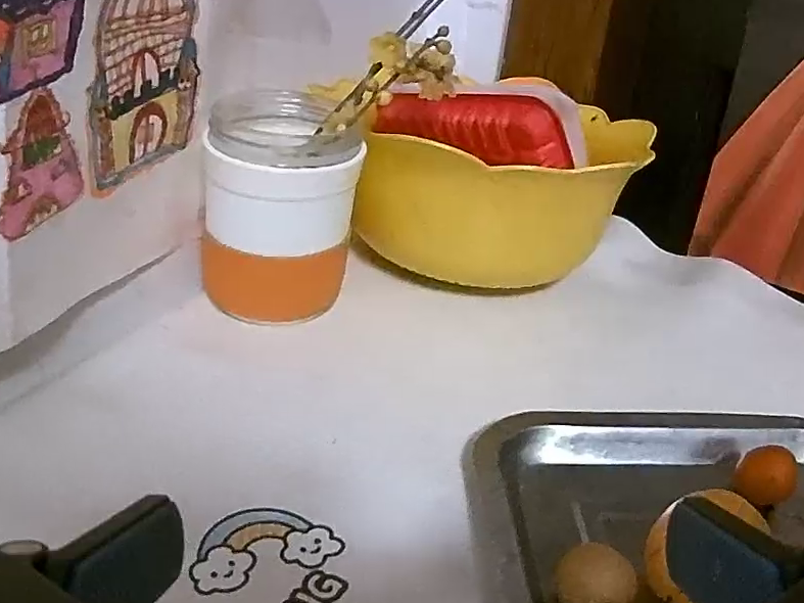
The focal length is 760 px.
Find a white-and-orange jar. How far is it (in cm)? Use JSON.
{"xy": [278, 184], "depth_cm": 35.4}
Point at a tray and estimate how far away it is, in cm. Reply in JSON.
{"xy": [551, 479], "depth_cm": 32.5}
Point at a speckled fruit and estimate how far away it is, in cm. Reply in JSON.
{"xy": [597, 582], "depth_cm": 24.9}
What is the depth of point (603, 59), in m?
0.567
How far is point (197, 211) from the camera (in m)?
0.403
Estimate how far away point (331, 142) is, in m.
0.368
